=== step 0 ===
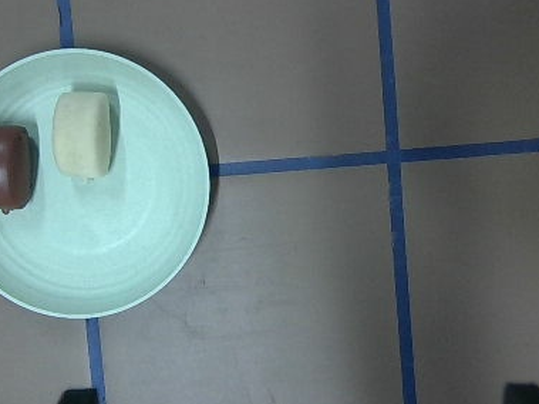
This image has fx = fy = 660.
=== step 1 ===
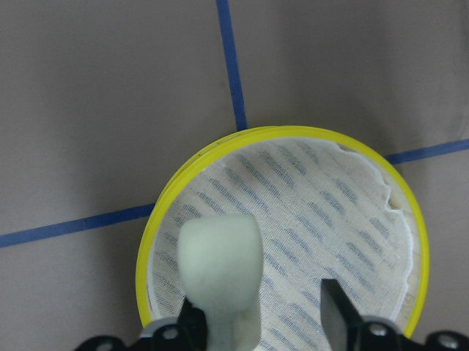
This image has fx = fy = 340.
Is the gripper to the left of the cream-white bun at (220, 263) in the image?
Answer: No.
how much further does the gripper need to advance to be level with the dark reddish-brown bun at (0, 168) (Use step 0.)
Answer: Around 31.8 cm to go.
